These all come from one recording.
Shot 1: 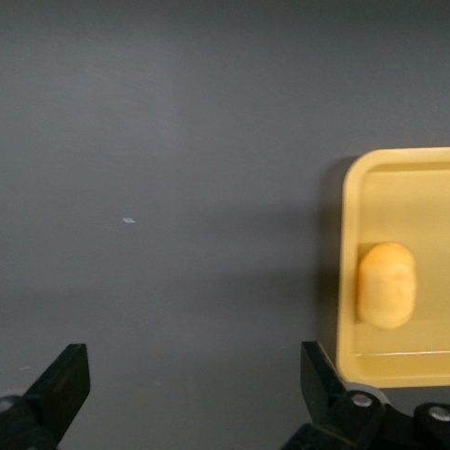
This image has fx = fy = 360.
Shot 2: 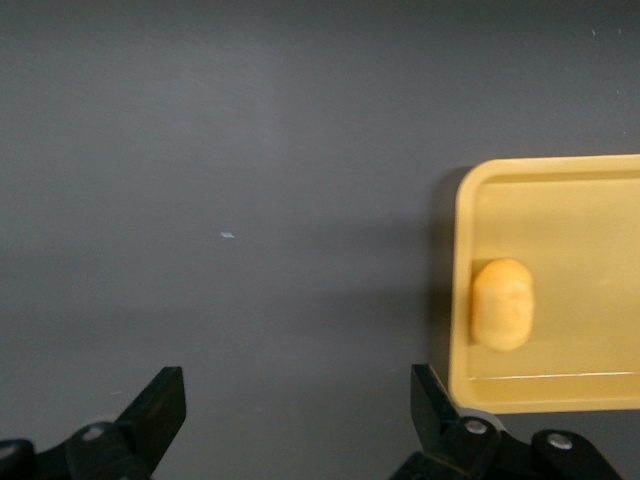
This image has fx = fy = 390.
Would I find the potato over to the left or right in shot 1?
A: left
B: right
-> B
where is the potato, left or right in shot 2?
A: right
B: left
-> A
